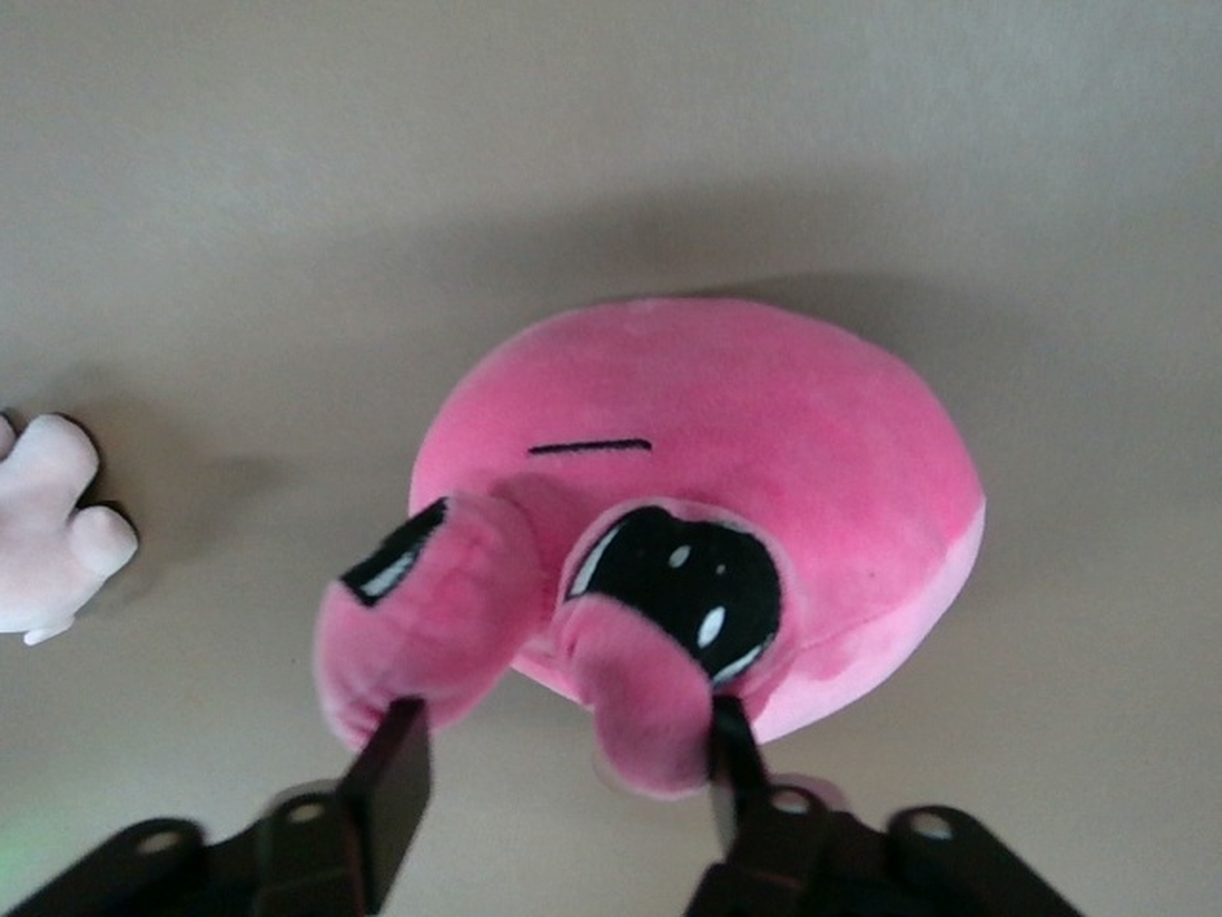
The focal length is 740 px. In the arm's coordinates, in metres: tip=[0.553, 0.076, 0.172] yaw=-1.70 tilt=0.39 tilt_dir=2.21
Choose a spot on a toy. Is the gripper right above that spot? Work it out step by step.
Toy: pixel (680, 501)
Spot straight below the gripper: (701, 454)
Error right in the image ≈ 0.018 m, after correcting for the viewing angle (in raw pixels, the point is left of the landing spot)
Error up in the image ≈ 0.044 m, after correcting for the viewing angle (in raw pixels, the point is below the landing spot)
Image right, in the arm's axes = (cos(yaw), sin(yaw)) = (cos(-1.70), sin(-1.70)) = (-0.129, -0.992)
Image up, in the arm's axes = (-sin(yaw), cos(yaw)) = (0.992, -0.129)
Move = error right · image right + error up · image up = 0.018 · (-0.129, -0.992) + 0.044 · (0.992, -0.129) = (0.041, -0.024) m
New position = tip + move = (0.553, 0.076) + (0.041, -0.024) = (0.594, 0.052) m
Length of the move = √(0.041² + (-0.024)²) = 0.048 m
Lined up (within 0.02 m)? 0.048 ≥ 0.02, so no
